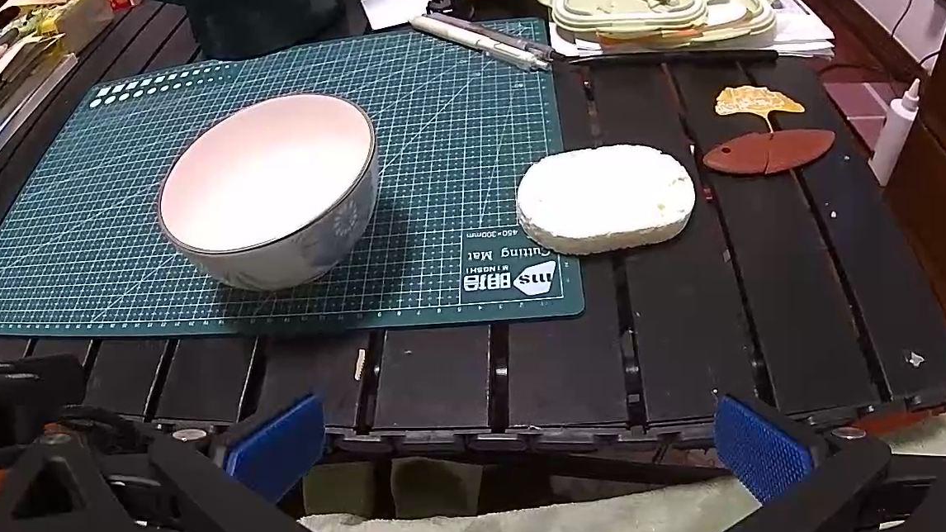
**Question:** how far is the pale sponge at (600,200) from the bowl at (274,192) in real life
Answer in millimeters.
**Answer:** 168 mm

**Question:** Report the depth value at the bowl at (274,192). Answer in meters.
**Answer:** 0.295 m

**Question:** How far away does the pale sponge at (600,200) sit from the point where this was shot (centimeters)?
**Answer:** 31.6 cm

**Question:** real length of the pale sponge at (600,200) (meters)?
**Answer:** 0.096 m

